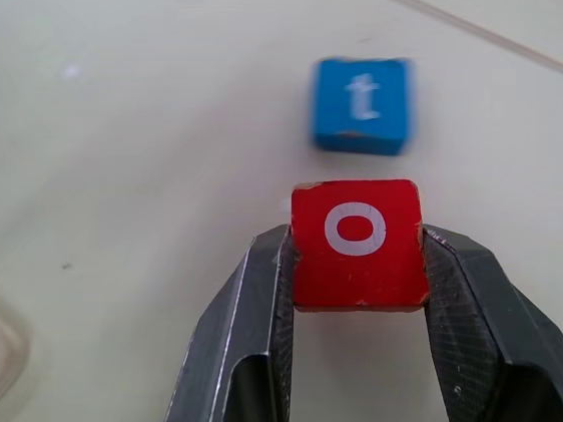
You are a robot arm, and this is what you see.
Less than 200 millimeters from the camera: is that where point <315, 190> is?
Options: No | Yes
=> Yes
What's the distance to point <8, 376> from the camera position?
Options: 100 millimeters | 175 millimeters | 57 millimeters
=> 100 millimeters
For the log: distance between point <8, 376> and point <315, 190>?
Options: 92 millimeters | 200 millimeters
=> 92 millimeters
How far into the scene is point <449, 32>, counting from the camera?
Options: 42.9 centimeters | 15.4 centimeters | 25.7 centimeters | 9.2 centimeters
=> 15.4 centimeters
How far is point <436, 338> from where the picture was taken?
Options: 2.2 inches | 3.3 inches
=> 3.3 inches
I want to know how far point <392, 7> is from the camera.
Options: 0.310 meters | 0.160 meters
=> 0.160 meters
